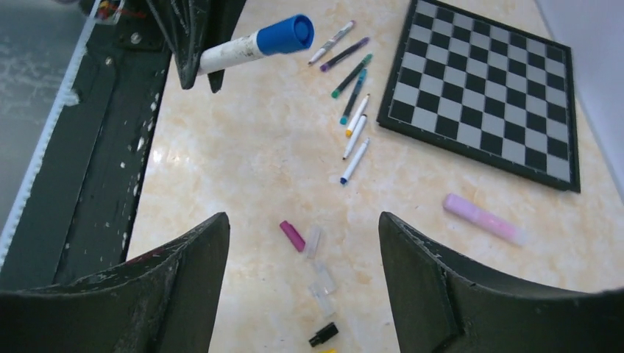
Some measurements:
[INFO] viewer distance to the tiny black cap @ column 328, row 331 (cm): 34.9
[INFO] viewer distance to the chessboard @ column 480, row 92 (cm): 51.5
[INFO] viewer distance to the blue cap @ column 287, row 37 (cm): 15.8
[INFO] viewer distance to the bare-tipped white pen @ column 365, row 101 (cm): 49.1
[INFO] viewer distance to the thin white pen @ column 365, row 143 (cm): 45.9
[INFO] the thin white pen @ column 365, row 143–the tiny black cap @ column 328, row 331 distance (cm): 25.2
